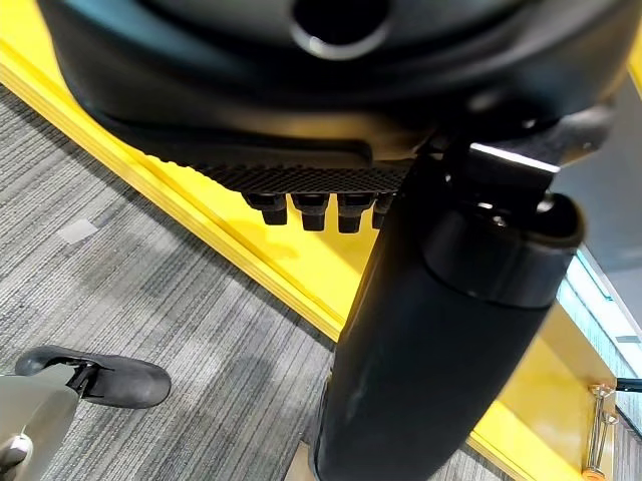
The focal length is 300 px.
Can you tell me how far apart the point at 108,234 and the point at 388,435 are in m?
0.56

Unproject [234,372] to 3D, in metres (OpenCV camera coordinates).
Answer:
(-0.183, 0.216, 0.546)

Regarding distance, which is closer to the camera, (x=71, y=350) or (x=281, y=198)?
(x=281, y=198)

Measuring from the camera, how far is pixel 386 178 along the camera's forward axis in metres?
0.08

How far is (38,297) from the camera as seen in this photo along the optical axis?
0.43 meters

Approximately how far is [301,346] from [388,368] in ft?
1.95

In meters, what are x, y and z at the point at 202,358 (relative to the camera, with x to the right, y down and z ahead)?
(-0.230, 0.183, 0.522)

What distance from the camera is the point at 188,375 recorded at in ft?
1.66

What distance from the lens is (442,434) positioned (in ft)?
0.23

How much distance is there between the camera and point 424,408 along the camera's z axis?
0.07 metres

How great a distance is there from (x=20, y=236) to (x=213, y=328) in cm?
30.2

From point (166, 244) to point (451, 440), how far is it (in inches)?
21.87

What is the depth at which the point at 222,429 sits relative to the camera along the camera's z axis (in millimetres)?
520

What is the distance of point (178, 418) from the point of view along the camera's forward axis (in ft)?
1.61

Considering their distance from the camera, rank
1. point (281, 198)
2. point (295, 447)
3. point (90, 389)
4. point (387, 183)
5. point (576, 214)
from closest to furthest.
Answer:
point (576, 214)
point (387, 183)
point (281, 198)
point (90, 389)
point (295, 447)

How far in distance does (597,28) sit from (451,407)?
2.72 inches

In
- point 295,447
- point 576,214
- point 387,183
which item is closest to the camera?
point 576,214

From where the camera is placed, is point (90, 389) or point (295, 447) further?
point (295, 447)

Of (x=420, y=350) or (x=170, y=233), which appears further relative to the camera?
(x=170, y=233)

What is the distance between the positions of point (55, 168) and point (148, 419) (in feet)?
1.35

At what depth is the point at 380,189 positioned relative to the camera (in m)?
0.08

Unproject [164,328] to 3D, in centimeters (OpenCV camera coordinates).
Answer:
(-28.4, 12.6, 50.1)

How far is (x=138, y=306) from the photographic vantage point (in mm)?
488
